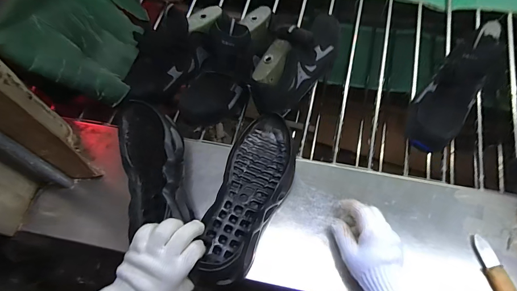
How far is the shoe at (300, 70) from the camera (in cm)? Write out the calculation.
Opposite edges: (322, 13), (269, 113)
Actual span parallel to the image plane ≈ 22.1 cm
Span in pixels = √((322 − 269)² + (113 − 13)²) = 113 px
Focal length ≈ 320 px
Depth = focal length × actual span ÷ span in pixels = 320 × 22.1 ÷ 113 = 62.6 cm
